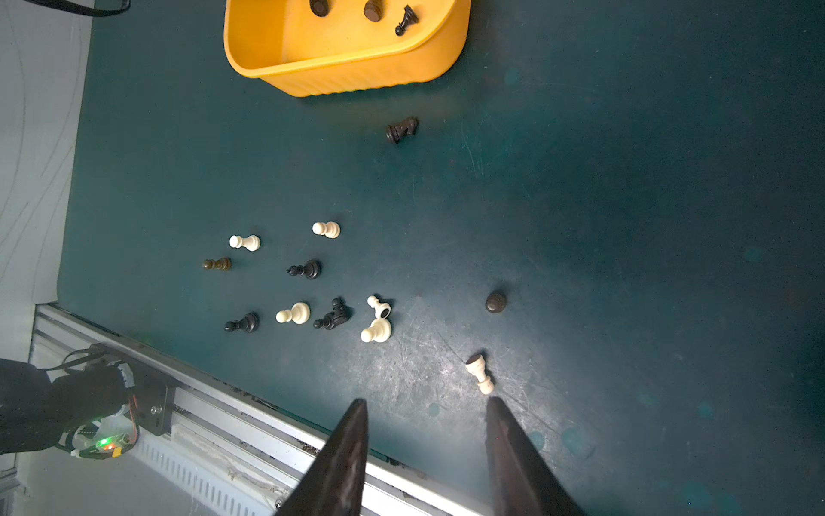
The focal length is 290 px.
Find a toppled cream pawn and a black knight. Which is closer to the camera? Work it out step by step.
Toppled cream pawn: pixel (477, 373), depth ≈ 24.2 cm
Black knight: pixel (401, 129), depth ≈ 28.2 cm
Compare the depths: 24.2 < 28.2
Closer to the camera: toppled cream pawn
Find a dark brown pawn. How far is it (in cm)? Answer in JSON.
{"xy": [496, 301], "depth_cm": 23.2}
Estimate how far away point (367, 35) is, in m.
0.31
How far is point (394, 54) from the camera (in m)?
0.23
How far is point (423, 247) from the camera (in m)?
0.28
